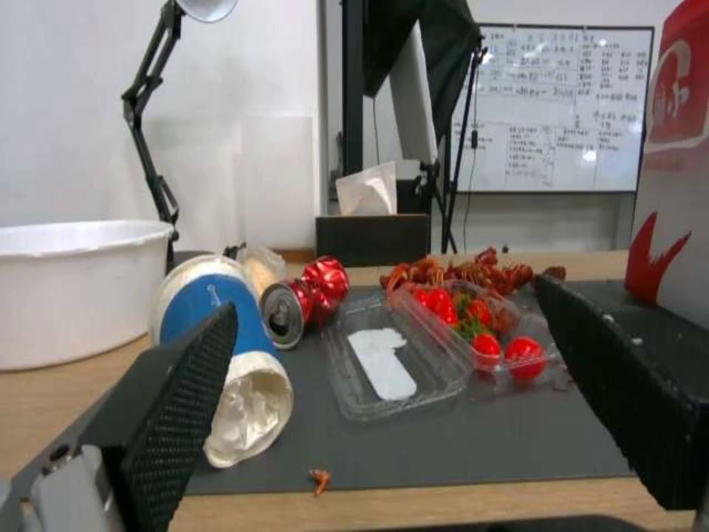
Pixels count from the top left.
Q1. the large white bowl near (x=71, y=289) further from lens than the blue paper cup near (x=250, y=324)
Yes or no?
A1. yes

Q2. the crushed red can near (x=304, y=295) further from lens than point (x=33, y=247)
Yes or no?
A2. no

Q3. point (x=92, y=227) further from lens than point (x=532, y=41)
Yes or no?
A3. no

Q4. point (x=44, y=397) further from lens than point (x=652, y=160)
Yes or no?
A4. no

